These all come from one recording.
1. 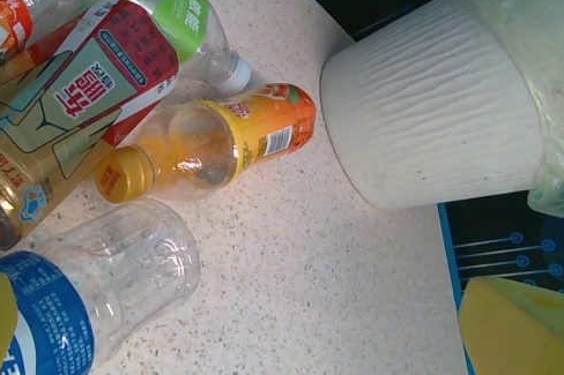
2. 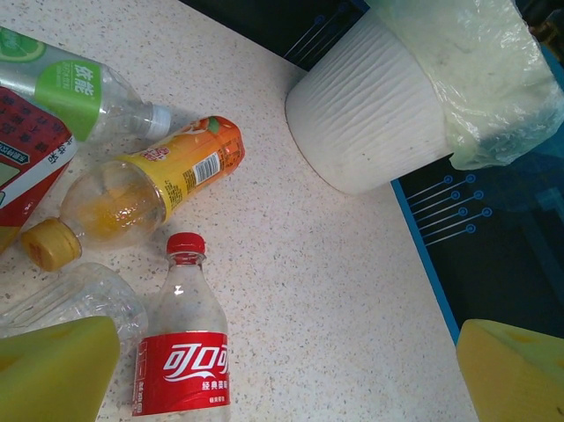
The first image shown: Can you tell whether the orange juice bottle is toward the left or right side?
left

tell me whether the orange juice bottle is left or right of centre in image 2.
left

